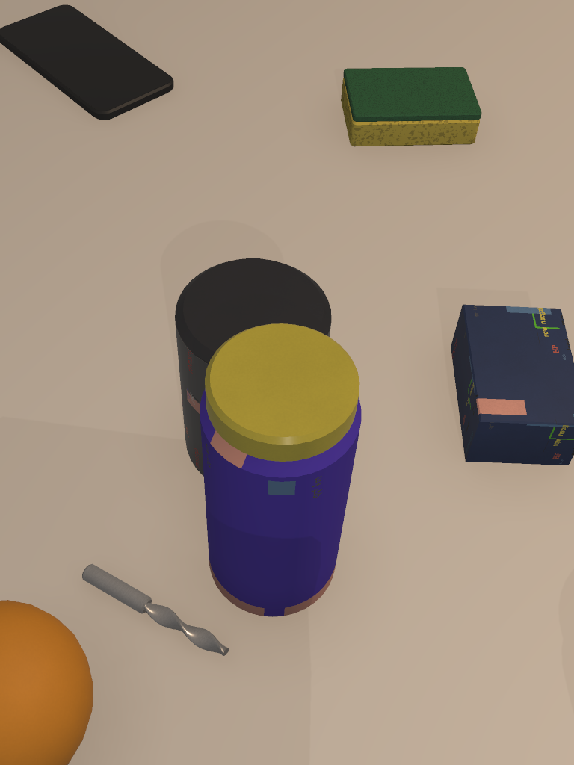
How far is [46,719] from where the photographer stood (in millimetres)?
342

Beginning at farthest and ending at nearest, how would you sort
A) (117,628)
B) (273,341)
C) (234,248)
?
(234,248)
(117,628)
(273,341)

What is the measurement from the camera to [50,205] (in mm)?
621

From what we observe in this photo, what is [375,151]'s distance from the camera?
674 mm

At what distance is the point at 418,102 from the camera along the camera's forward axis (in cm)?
66.6

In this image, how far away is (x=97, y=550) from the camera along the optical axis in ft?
1.50

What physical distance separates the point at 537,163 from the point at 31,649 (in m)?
0.51

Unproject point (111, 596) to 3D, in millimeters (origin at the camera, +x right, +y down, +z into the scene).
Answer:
(-86, 106, 437)

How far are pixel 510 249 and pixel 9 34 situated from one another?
45.3 centimetres

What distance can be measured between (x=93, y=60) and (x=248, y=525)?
19.67 inches

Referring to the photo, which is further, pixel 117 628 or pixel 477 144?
pixel 477 144

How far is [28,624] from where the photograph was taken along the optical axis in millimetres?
359

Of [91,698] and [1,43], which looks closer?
[91,698]

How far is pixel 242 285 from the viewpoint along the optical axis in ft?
1.39

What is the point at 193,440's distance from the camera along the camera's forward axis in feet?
1.52

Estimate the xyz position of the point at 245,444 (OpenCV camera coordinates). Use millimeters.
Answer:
(-15, 23, 326)

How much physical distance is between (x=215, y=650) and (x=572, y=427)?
0.715 ft
